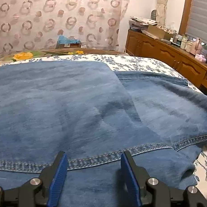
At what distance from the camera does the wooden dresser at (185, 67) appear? Looks like 127 centimetres.
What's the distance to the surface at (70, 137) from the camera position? Roughly 15 centimetres.
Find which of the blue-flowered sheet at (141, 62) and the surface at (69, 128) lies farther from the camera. The blue-flowered sheet at (141, 62) is further.
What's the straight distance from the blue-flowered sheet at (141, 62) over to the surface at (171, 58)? About 125 centimetres, straight-line.
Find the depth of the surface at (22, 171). About 10 centimetres.
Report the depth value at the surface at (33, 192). Maybe 6 centimetres.
